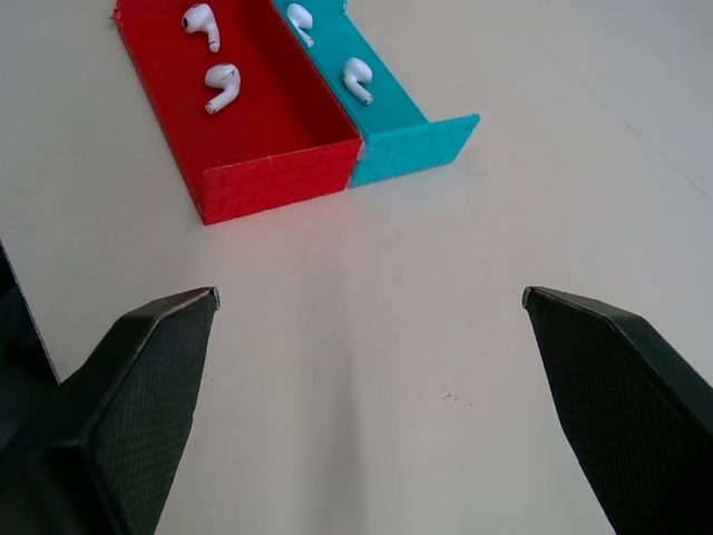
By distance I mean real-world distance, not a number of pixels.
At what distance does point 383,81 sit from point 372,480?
239mm

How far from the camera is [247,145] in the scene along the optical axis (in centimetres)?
23.1

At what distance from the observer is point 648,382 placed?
2.45 inches

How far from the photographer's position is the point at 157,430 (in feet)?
0.226

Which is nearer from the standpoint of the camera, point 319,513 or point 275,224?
point 319,513

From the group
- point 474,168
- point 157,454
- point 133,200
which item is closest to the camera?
point 157,454

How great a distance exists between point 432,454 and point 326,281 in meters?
0.086

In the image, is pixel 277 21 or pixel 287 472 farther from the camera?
pixel 277 21

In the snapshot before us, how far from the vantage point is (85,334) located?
164mm

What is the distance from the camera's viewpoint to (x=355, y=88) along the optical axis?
27.1cm

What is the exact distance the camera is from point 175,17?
259 mm

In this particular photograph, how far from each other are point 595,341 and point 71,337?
0.563ft

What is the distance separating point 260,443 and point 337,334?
54 mm

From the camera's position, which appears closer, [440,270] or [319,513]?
[319,513]

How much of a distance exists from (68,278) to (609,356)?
18.6 cm

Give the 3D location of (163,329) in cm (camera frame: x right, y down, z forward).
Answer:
(-3.2, 1.1, 7.3)

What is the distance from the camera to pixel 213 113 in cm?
23.3

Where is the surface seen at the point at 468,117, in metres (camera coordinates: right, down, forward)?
(0.064, -0.081, 0.241)

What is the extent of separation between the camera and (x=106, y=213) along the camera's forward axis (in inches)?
7.55

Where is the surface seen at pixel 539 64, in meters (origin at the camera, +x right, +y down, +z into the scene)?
(0.161, -0.172, 0.373)

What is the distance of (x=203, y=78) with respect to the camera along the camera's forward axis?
249 millimetres

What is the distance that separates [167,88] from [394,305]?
0.560 feet

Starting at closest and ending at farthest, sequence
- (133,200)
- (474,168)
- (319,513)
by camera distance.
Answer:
(319,513), (133,200), (474,168)
